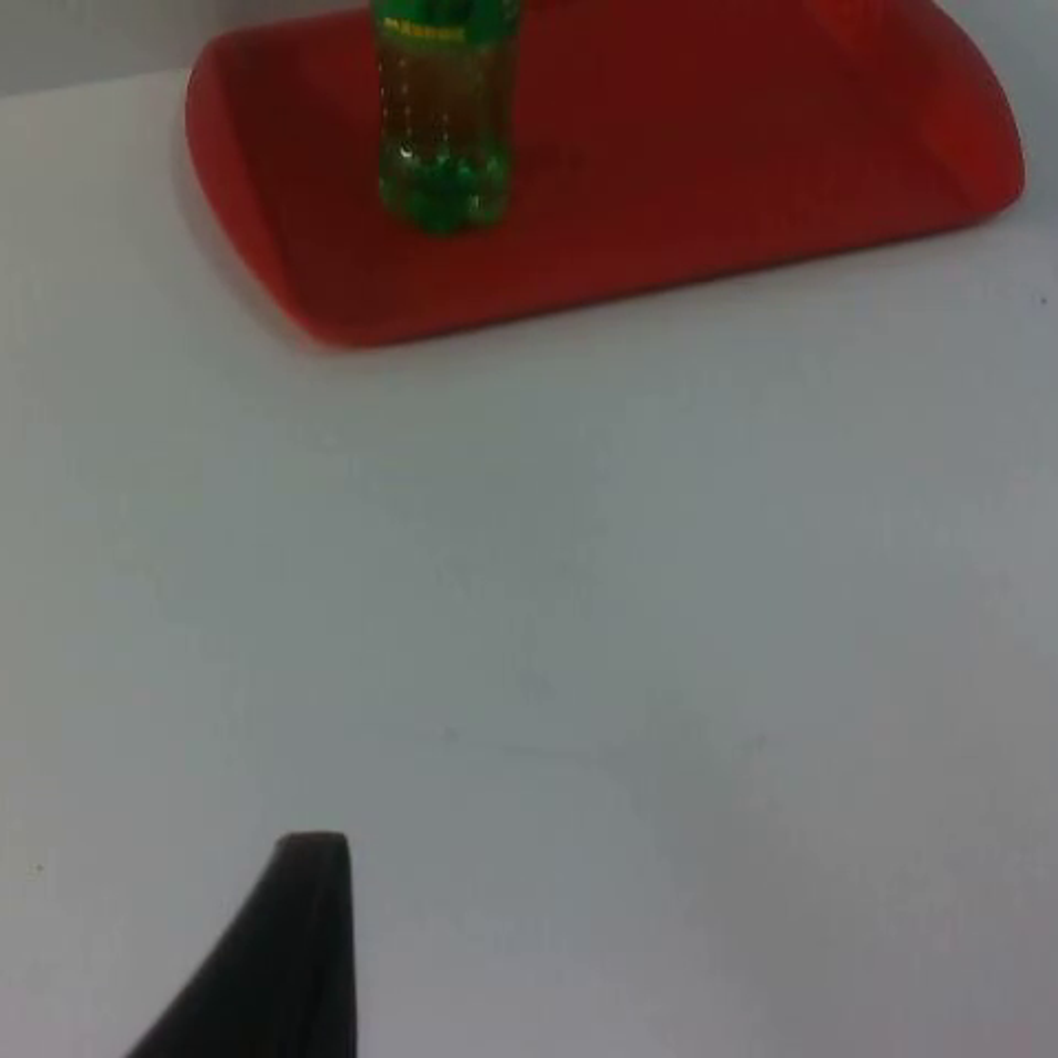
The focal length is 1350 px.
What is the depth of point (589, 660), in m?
0.477
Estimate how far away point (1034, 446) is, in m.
0.538
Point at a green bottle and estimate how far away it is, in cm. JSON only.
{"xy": [446, 49], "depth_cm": 55.2}
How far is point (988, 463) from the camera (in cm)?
53.3
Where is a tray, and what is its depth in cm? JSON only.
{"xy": [704, 137], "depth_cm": 66.9}
